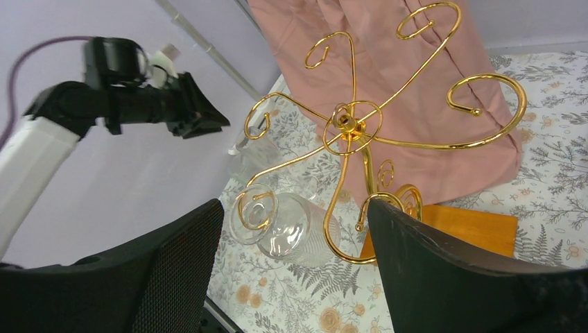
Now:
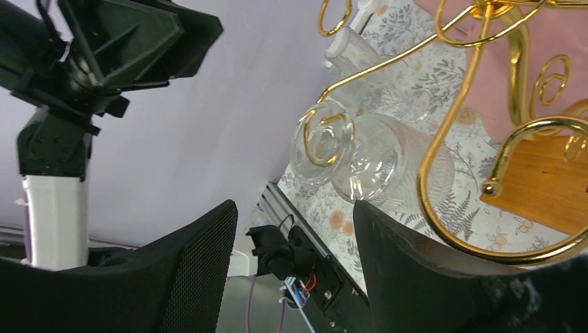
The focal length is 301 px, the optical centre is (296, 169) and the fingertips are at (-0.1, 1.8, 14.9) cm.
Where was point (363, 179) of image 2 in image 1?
[281, 240]
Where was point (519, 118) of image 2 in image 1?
[372, 195]
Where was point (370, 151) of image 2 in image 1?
[286, 220]
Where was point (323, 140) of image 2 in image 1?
[255, 211]
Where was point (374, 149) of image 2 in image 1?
[288, 218]
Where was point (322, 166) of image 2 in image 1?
[256, 230]
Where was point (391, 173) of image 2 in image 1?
[300, 235]
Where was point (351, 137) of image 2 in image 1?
[276, 208]
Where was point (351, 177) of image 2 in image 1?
[273, 239]
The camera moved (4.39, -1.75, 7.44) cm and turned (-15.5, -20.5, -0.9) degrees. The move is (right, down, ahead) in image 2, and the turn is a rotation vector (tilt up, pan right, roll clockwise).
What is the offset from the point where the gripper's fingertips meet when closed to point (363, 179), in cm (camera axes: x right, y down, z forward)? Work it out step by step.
Match in image 1: (281, 240)
Lens distortion: small
Corrected for the turn = (281, 240) rotated by (15.5, 20.5, 0.9) degrees = (391, 158)
Disparity in x = 391 - 363 = 28 px
Pixels from centre = 391 - 296 = 95 px
Depth = (focal length * move right - pixels from centre * move ahead) / disparity = (301 * 4.39 - 95 * 7.44) / 28 = (1321.39 - 706.8) / 28 = 614.59 / 28 = 21.9 cm
Right of the camera = (x - centre x) * depth / focal length = (363 - 296) * 21.9 / 301 = 4.9 cm
Down from the camera = (y - centre y) * depth / focal length = (179 - 169) * 21.9 / 301 = 0.7 cm
Offset = (right, down, depth) - fingertips = (4.9, 0.7, 21.9) - (-0.1, 1.8, 14.9) = (5.0, -1.1, 7.0) cm
Between the fingers? no
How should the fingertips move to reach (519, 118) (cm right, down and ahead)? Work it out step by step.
Match in image 1: (372, 195)
Lens distortion: small, but the parallax is too slight for a reliable depth
Estimated depth ~ 18.7 cm
Right of the camera ~ 14.0 cm
Down from the camera ~ -3.3 cm
Offset = (right, down, depth) - fingertips = (14.0, -3.3, 18.7) - (-0.1, 1.8, 14.9) = (14.1, -5.1, 3.8) cm
Between the fingers? no
